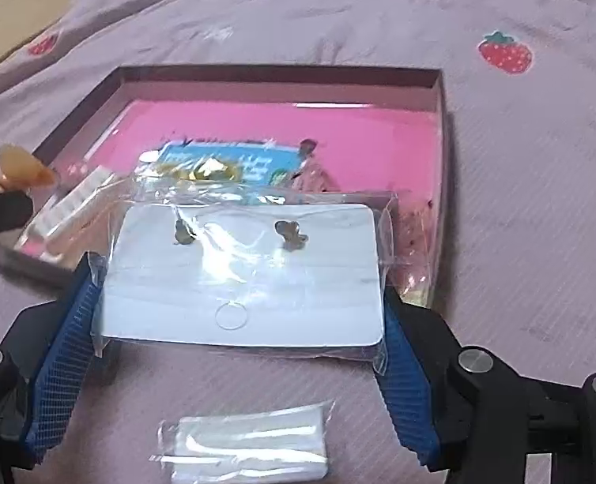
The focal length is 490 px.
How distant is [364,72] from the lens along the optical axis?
0.37m

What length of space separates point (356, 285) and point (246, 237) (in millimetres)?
30

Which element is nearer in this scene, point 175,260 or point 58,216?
point 175,260

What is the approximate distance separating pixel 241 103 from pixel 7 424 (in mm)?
384

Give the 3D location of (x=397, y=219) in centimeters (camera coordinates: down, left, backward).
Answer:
(-1.2, -5.7, -27.5)

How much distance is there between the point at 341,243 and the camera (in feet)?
0.39

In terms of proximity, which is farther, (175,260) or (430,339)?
(175,260)

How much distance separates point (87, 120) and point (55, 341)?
0.37m

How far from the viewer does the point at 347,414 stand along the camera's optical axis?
231mm

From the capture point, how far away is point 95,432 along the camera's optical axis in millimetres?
232

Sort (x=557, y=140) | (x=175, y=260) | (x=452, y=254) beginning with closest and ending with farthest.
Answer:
(x=175, y=260) → (x=452, y=254) → (x=557, y=140)

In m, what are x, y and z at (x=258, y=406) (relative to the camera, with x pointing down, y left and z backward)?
(0.084, 0.017, -0.237)

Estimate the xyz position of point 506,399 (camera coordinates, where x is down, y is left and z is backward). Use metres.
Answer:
(0.028, -0.036, -0.075)

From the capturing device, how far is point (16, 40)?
660mm

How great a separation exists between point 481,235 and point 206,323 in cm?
22.6

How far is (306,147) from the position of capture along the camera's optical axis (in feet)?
1.20

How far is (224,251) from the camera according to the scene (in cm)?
11.7

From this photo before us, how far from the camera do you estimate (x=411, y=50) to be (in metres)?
0.44

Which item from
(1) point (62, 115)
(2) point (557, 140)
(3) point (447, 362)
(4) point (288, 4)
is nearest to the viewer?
(3) point (447, 362)

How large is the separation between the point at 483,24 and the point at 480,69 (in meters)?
0.10

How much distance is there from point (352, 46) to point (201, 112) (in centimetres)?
16.7

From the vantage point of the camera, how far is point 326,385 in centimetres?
24.1
